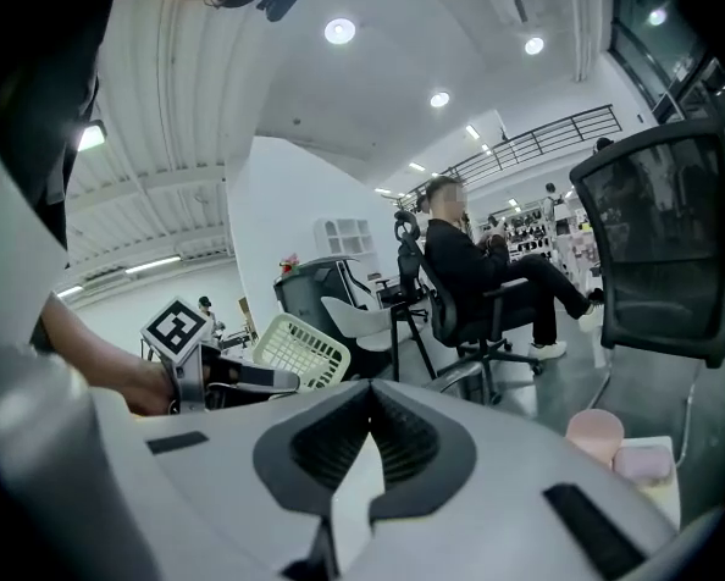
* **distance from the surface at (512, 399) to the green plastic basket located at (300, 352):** 1.1 metres
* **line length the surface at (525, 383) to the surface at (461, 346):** 0.6 metres
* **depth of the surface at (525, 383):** 0.8 metres
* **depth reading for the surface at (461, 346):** 1.3 metres
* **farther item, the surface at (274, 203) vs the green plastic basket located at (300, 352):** the surface at (274, 203)
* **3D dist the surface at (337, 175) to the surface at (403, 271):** 2.4 metres
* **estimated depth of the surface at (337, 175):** 3.3 metres
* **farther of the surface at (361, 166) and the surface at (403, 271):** the surface at (361, 166)
